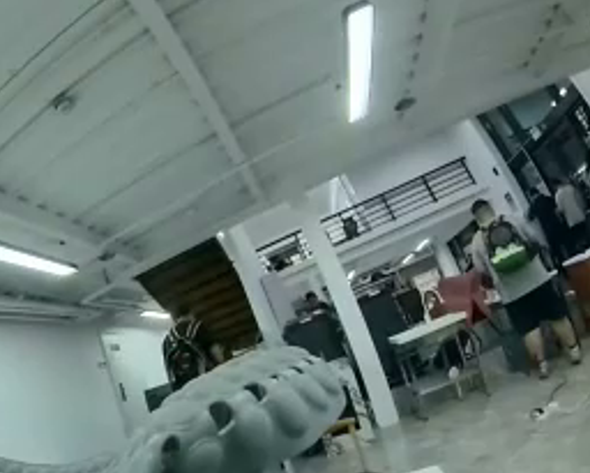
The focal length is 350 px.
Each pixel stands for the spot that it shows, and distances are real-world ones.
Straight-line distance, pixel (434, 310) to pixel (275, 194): 2.079 meters.
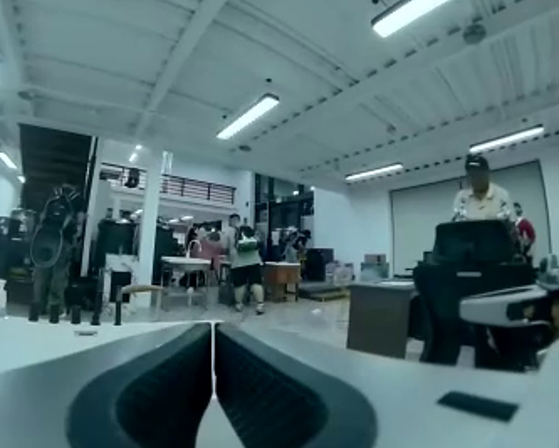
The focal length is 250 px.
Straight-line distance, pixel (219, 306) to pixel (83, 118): 3.855 meters.
